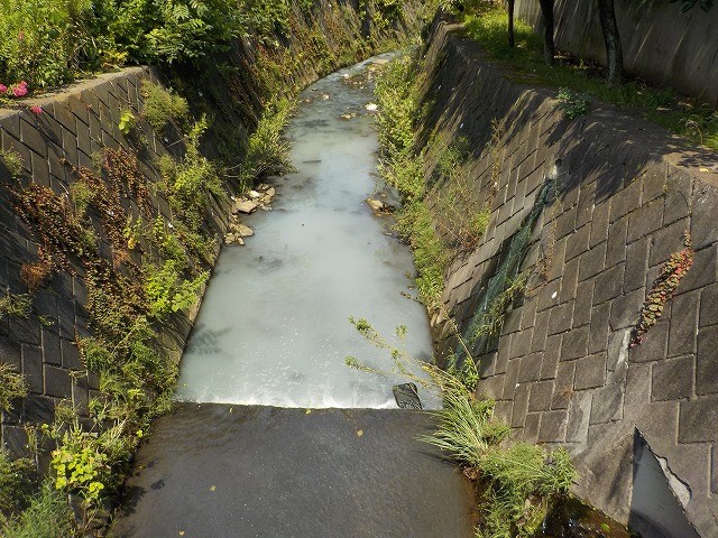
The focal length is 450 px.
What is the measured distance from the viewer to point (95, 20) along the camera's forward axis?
6.76 meters

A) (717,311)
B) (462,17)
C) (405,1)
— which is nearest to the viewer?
(717,311)

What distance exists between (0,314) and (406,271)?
5430 mm

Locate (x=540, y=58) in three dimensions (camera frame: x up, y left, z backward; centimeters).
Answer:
(400, -345, -859)

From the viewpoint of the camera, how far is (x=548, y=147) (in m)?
5.45

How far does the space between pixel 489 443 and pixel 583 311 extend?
1673 mm

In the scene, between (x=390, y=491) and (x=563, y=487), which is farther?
(x=390, y=491)

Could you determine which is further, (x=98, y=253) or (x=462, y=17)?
(x=462, y=17)

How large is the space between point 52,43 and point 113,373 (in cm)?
421

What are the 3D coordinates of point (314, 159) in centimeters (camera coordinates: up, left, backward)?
(268, 109, -1105)

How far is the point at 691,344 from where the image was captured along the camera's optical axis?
293 centimetres

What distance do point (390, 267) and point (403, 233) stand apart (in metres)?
1.02

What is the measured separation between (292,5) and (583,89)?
41.5 feet

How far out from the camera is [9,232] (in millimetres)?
4074

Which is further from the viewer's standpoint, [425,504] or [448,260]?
[448,260]

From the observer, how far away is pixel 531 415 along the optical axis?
4.20m

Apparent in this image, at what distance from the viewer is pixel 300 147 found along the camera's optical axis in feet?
38.0

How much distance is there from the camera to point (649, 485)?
3.05 meters

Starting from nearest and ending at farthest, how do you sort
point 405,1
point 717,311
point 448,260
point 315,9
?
1. point 717,311
2. point 448,260
3. point 315,9
4. point 405,1

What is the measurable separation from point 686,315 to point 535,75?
5676mm

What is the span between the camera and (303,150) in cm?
1142

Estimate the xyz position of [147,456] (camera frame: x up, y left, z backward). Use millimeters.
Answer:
(-1986, 2235, -4770)

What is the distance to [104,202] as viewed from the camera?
5402 mm
